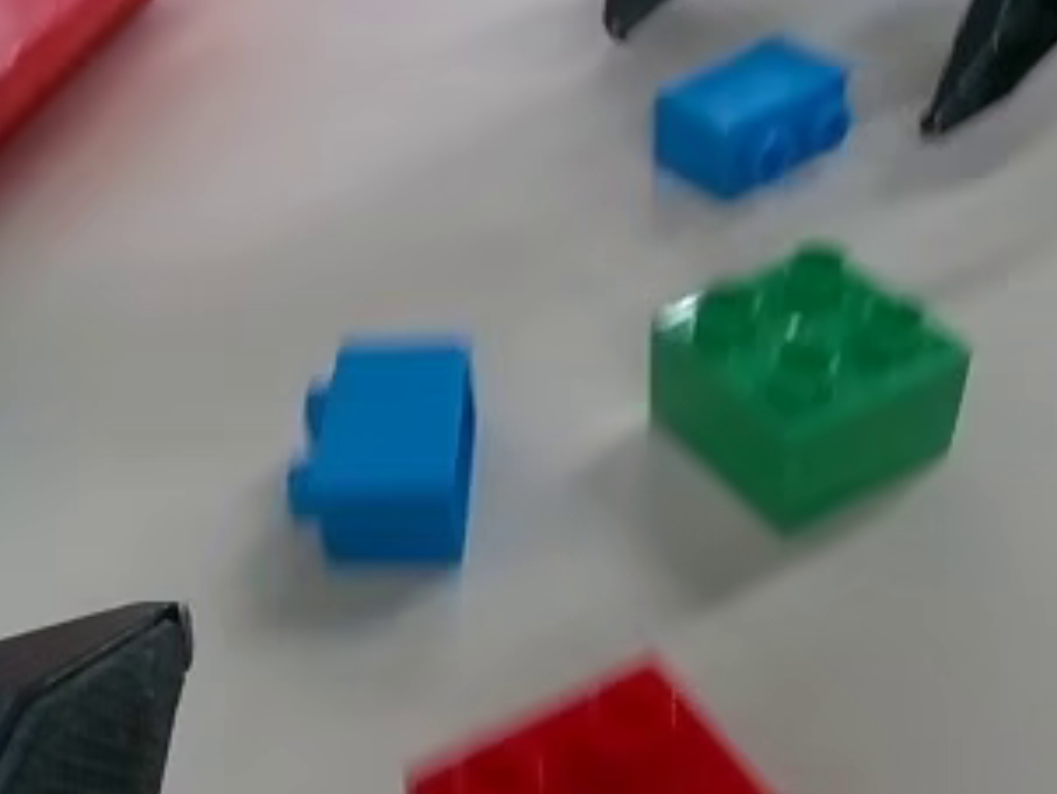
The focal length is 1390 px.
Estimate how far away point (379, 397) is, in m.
0.203
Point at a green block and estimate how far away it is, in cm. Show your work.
Pixel: (806, 379)
Endpoints: (682, 443), (930, 319)
Span in pixels = √((930 - 682)² + (443 - 319)²) = 277 px
True span ≈ 4.0 cm
Distance = focal length · true span / span in pixels = 1390 · 4.0 / 277 = 20.1 cm
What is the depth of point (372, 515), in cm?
19.2
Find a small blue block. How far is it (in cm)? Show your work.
Pixel: (764, 113)
Endpoints: (659, 165), (850, 70)
Span in pixels = √((850 - 659)² + (165 - 70)²) = 213 px
True span ≈ 4.0 cm
Distance = focal length · true span / span in pixels = 1390 · 4.0 / 213 = 26.1 cm
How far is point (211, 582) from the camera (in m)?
0.195
